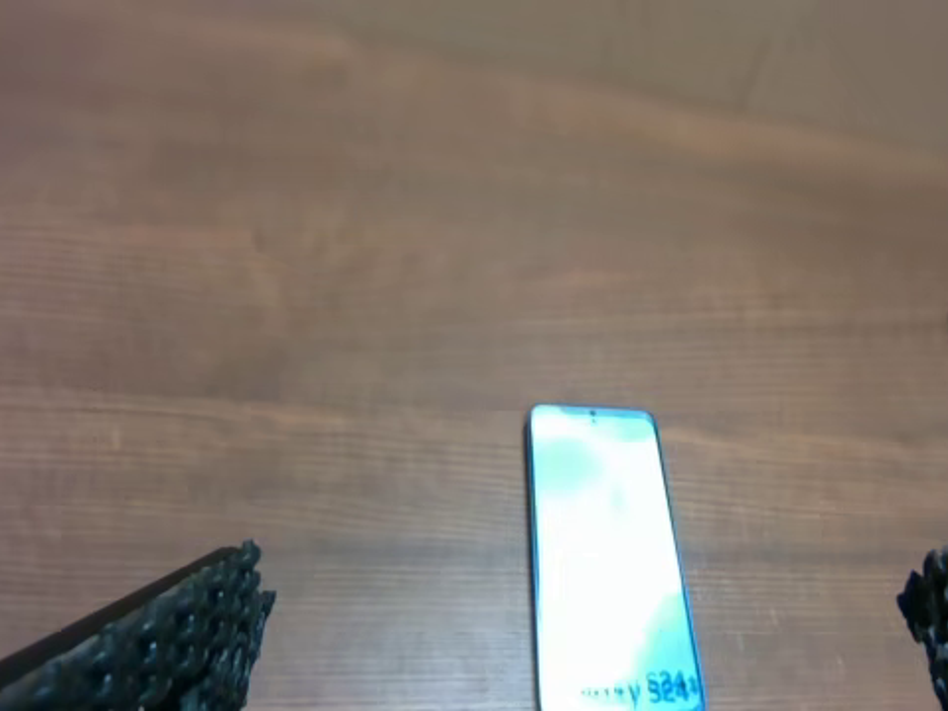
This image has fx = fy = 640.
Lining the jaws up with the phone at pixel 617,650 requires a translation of 23 mm to the right and 178 mm down.
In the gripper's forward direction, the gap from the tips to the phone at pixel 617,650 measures 134 mm.
